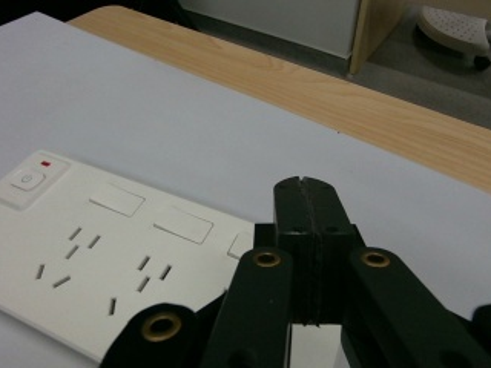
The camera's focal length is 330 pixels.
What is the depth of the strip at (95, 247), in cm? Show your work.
Real size: about 8.9 cm
Edge pixels: (62, 341), (120, 177)
Size in the image = sqrt((120 - 62)^2 + (341 - 177)^2) = 174 px
Depth = focal length * real size / size in the image = 330 * 8.9 / 174 = 16.9 cm
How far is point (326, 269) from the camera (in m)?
0.078
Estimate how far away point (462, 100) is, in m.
1.313
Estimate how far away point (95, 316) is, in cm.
14.7
